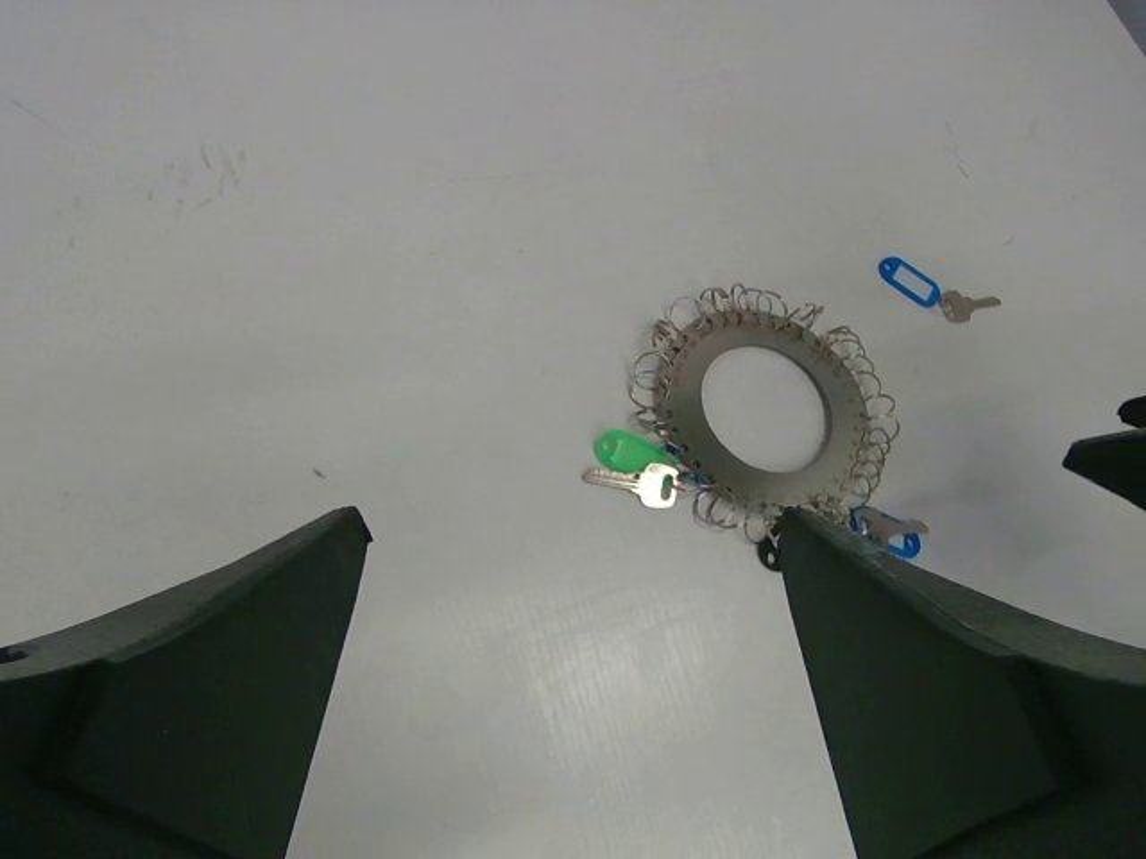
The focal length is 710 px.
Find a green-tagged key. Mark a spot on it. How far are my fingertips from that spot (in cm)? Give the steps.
Where the fingertips would meet: at (569, 521), depth ≈ 14.9 cm
Green-tagged key: at (622, 451), depth ≈ 39.1 cm
Ahead = object depth - fingertip depth = 39.1 - 14.9 = 24.2 cm
Right of the fingertips ≈ 2.7 cm
Down from the fingertips ≈ -1.1 cm
Total distance = sqrt(ahead^2 + right^2 + down^2) = sqrt(24.2^2 + 2.7^2 + (-1.1)^2) = 24.4 cm
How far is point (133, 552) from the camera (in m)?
0.324
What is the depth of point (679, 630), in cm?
37.0
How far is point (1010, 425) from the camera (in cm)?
46.9
